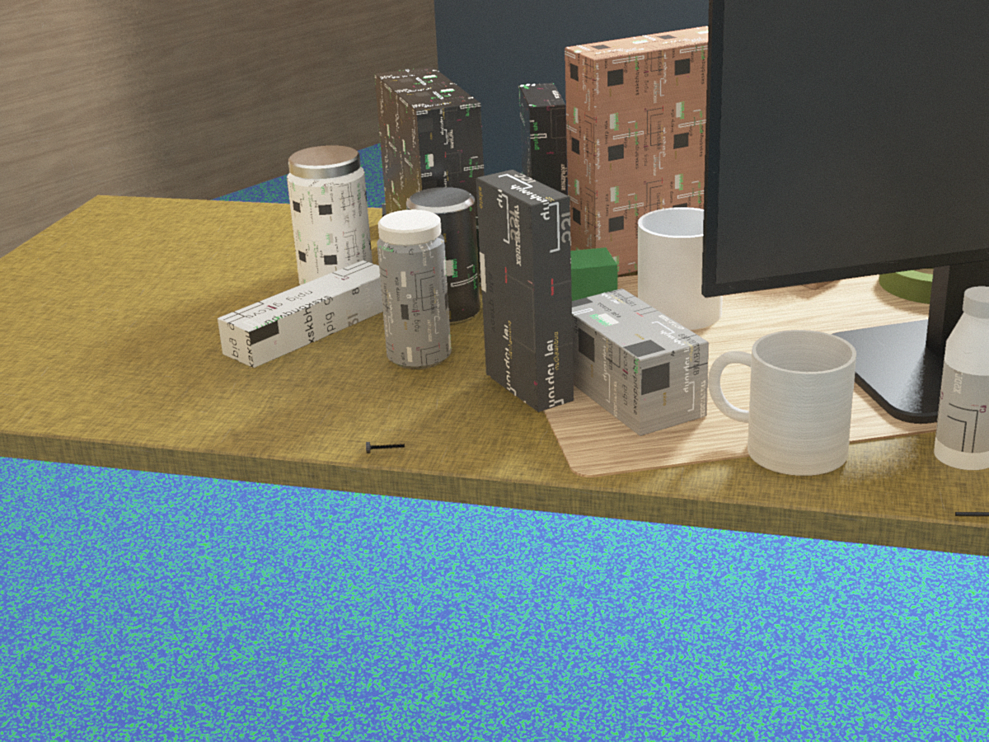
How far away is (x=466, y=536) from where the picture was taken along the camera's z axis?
2.109 m

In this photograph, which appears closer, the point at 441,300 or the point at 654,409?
the point at 654,409

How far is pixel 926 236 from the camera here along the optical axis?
112.4 cm

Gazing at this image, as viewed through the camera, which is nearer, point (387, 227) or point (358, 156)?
point (387, 227)

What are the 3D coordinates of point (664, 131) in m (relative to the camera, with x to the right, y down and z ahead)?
(0.172, -0.242, 1.373)

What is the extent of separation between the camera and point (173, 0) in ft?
11.066

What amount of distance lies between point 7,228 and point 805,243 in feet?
8.336

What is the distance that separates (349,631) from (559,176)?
789mm

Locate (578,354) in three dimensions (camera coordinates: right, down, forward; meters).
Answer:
(0.072, -0.014, 1.174)

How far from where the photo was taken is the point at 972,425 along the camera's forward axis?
3.372ft

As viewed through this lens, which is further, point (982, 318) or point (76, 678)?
point (76, 678)

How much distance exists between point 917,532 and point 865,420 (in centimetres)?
14.7

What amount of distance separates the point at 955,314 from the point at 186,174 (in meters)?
2.695

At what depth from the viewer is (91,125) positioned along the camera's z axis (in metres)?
3.299

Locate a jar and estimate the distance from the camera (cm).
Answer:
[414, 288], 120.4 cm

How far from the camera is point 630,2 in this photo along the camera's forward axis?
8.703ft

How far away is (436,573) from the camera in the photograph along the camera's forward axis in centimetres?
202.3

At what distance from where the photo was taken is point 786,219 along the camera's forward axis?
1.088 m
